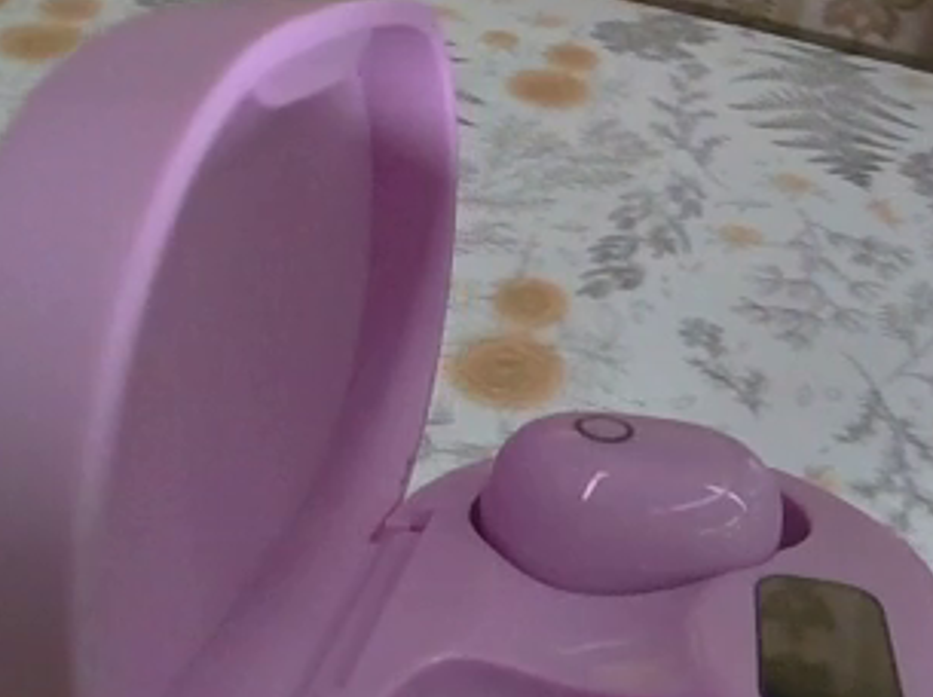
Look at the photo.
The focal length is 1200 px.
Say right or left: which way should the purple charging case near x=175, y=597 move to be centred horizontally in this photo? right
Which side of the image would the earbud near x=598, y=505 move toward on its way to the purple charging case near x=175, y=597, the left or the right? left
